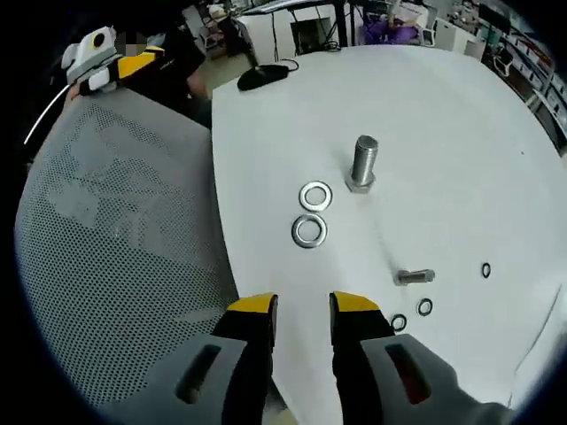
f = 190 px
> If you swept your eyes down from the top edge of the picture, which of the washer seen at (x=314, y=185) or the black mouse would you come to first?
the black mouse
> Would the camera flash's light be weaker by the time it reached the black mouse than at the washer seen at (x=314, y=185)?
yes
